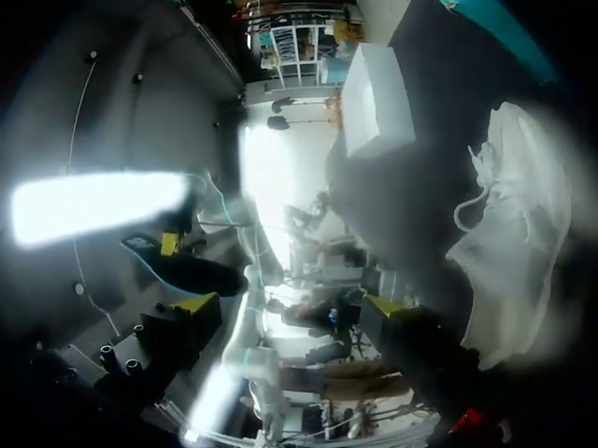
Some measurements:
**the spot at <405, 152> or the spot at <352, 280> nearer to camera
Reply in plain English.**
Comparing the spot at <405, 152> and the spot at <352, 280>, the smaller distance from the camera belongs to the spot at <405, 152>.

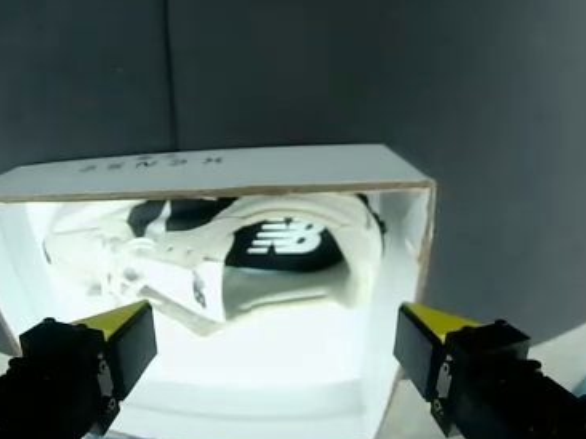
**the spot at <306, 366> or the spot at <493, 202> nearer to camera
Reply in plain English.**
Comparing the spot at <306, 366> and the spot at <493, 202>, the smaller distance from the camera belongs to the spot at <493, 202>.

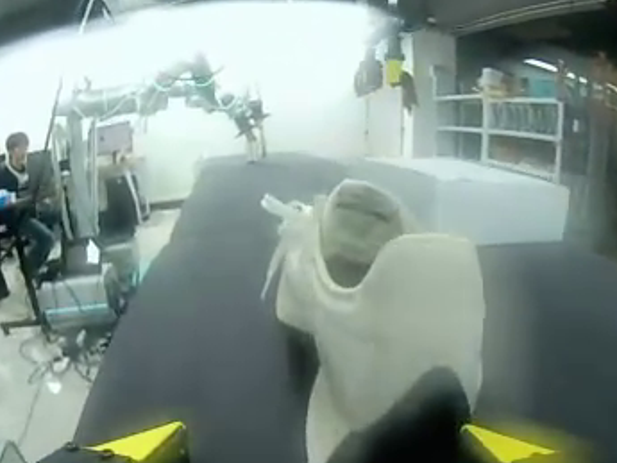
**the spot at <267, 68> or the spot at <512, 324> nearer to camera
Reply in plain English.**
Comparing the spot at <267, 68> and the spot at <512, 324>, the smaller distance from the camera belongs to the spot at <512, 324>.

